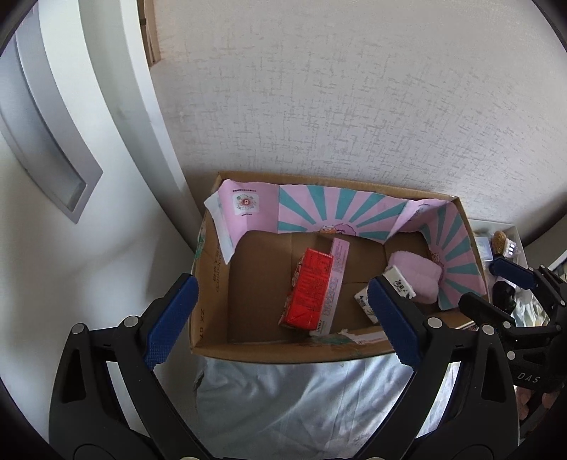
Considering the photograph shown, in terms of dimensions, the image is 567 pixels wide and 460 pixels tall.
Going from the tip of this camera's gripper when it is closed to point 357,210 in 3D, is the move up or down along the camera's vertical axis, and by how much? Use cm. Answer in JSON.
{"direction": "up", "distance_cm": 5.3}

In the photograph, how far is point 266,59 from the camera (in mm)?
126

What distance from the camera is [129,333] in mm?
58

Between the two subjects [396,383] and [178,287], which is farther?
[396,383]

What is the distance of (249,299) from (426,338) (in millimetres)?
205

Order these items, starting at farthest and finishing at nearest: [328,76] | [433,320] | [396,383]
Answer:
[396,383] → [328,76] → [433,320]

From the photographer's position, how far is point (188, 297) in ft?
0.315

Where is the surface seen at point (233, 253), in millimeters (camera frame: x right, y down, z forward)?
(-62, 34, 263)

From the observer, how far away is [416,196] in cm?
23.6

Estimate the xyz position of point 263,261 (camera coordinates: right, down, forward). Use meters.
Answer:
(-0.024, 0.043, 0.262)

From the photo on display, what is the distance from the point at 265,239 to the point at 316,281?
9.4cm

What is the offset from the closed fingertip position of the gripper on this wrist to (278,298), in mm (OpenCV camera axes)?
(-5, 48, 109)

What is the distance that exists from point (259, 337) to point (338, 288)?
0.108m

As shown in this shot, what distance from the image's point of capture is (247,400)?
0.185 m

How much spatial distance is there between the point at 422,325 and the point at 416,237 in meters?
0.273

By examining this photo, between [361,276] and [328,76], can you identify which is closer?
[328,76]

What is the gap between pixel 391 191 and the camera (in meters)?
0.231

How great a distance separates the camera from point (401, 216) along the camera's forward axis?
241mm

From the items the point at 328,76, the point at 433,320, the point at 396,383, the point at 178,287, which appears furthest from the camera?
the point at 396,383

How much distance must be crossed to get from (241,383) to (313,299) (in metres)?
0.131

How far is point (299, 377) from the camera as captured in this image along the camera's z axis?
0.663 feet

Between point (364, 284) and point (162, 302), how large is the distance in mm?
237

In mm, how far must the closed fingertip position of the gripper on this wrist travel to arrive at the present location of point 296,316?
84

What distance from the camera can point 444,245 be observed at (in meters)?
0.245

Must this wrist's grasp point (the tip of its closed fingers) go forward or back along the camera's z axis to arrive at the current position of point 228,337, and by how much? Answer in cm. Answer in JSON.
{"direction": "forward", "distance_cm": 8.6}

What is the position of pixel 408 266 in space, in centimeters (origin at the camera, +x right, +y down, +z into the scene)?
(15.6, 5.0, 23.7)
